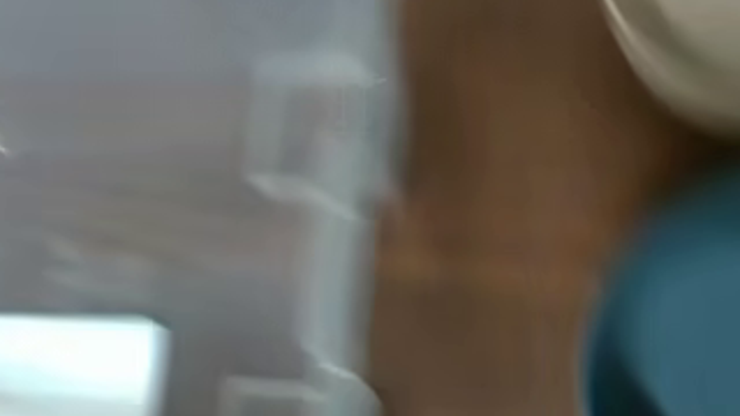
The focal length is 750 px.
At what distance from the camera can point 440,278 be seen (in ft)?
1.201

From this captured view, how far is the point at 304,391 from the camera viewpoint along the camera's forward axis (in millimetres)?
363

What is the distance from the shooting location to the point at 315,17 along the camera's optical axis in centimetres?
37.1

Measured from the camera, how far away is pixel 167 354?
1.262 feet

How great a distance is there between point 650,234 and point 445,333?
11.3 centimetres

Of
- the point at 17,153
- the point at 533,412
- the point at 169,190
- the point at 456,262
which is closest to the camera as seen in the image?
the point at 533,412

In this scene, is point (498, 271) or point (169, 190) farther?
point (169, 190)

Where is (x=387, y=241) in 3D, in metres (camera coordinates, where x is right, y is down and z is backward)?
(0.009, 0.017, -0.377)

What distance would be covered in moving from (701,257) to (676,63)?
10.4 cm

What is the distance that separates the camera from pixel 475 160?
14.94 inches

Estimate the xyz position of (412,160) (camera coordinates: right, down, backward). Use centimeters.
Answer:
(2.2, -2.4, -38.7)

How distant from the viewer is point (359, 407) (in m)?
0.355

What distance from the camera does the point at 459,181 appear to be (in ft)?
1.241

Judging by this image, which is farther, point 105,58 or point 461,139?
point 105,58

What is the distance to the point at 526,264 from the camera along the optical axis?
1.176 ft

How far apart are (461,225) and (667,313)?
103 millimetres

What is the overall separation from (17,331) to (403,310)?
0.217 metres

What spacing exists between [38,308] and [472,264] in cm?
24.0

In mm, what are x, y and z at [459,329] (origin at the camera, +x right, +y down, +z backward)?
(43, 58, -356)

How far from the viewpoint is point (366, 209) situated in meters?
0.385

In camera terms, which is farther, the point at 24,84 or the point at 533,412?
the point at 24,84

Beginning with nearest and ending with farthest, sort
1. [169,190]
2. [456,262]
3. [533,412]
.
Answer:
[533,412] → [456,262] → [169,190]

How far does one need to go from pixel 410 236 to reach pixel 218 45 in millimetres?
144
